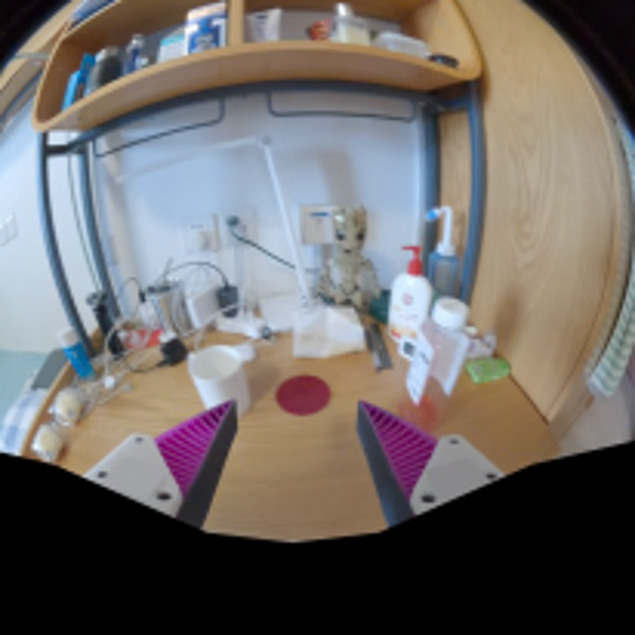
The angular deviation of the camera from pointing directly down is 58 degrees.
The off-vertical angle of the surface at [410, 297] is 1 degree.
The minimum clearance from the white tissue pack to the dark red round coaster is 4.6cm.
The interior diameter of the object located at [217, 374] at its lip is 7.3cm.
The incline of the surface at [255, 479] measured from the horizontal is 0 degrees.
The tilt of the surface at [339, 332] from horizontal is 64 degrees.
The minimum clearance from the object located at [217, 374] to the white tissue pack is 10.6cm.
